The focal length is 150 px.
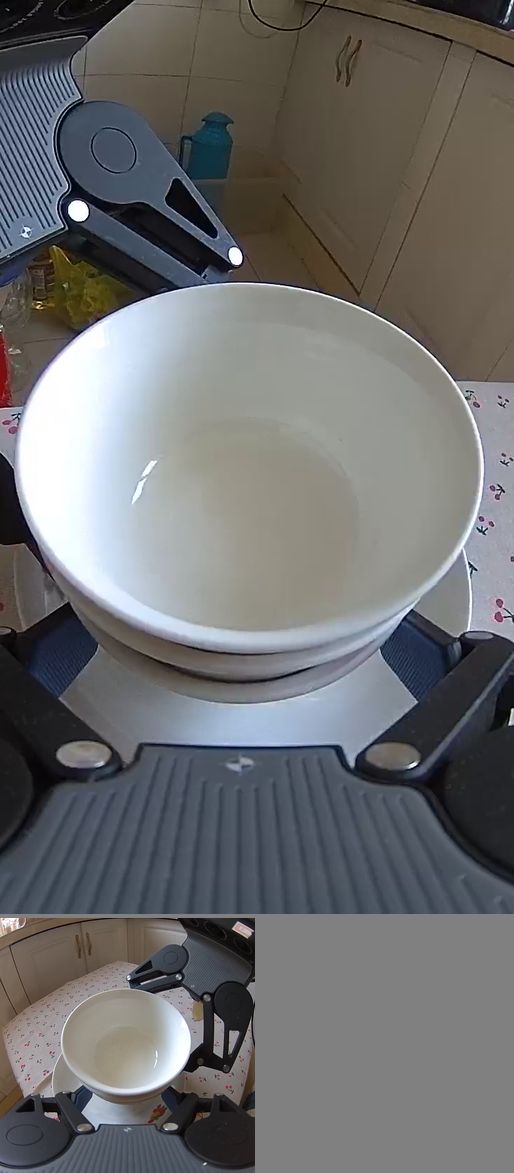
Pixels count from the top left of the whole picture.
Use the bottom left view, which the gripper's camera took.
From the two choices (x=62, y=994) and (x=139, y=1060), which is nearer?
(x=139, y=1060)

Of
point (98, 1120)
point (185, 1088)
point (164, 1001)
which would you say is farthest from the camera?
point (185, 1088)

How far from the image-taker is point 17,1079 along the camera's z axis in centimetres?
23.2

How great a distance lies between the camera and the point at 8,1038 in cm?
31.0

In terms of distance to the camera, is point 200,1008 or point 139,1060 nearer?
point 139,1060

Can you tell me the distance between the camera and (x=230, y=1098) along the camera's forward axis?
18.9cm

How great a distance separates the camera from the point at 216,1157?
1.36 inches

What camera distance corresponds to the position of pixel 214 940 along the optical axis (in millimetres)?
100

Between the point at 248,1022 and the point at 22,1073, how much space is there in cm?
36.5

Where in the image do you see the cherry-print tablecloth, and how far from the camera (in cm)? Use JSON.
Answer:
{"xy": [36, 1027], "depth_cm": 32.3}

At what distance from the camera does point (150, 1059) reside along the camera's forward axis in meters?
0.150

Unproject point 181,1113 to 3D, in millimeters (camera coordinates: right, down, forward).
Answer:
(31, 38, 73)

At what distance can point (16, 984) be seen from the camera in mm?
475

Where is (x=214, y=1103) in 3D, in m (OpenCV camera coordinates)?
(0.058, 0.038, 0.079)

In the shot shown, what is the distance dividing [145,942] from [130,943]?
0.127 metres

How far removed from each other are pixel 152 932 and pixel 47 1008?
0.800 metres

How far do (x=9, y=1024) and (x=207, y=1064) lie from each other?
0.509 meters

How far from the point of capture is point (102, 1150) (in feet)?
0.144
